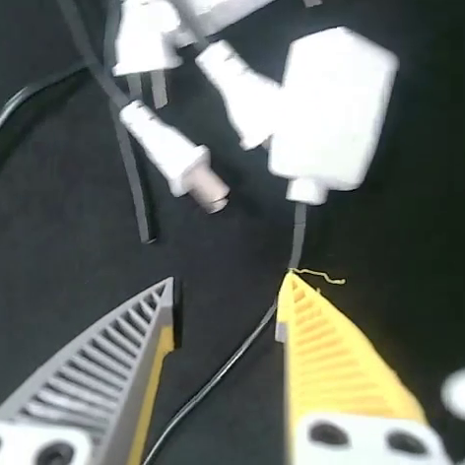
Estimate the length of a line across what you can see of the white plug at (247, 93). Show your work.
True size ≈ 3.8 cm
Edge pixels: (220, 41), (270, 135)
Size in pixels = √((270 − 220)² + (135 − 41)²) = 106 px
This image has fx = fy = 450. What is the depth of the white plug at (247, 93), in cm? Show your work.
Distance from the camera = focal length × true size ÷ size in pixels = 450 × 3.8 ÷ 106 = 16.1 cm
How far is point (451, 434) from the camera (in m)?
0.154
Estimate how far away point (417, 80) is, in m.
0.167
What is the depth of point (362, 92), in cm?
14.5
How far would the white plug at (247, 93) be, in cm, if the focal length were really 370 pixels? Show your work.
Distance from the camera = focal length × true size ÷ size in pixels = 370 × 3.8 ÷ 106 = 13.3 cm
